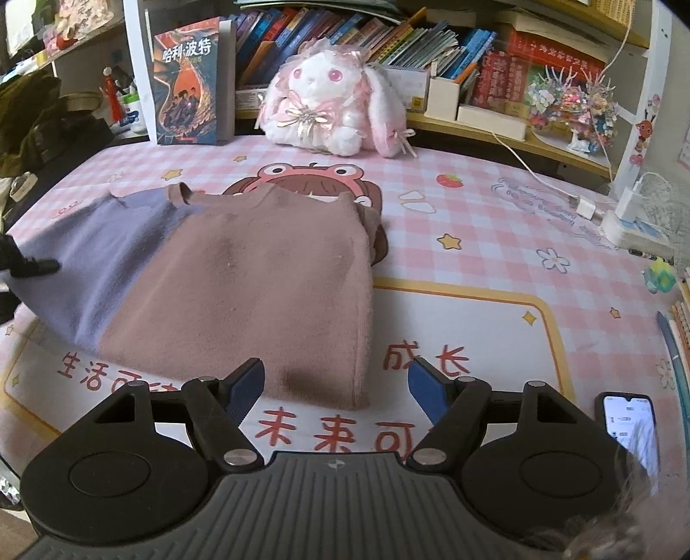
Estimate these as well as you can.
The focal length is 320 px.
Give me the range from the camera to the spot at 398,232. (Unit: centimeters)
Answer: 31.6 cm.
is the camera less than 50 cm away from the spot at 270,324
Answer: Yes.
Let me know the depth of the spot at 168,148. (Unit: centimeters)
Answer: 50.7 cm.
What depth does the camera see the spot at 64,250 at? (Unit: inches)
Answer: 10.5 in.
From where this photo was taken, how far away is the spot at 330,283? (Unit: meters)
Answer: 0.238 m.
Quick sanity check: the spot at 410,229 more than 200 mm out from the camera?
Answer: Yes.
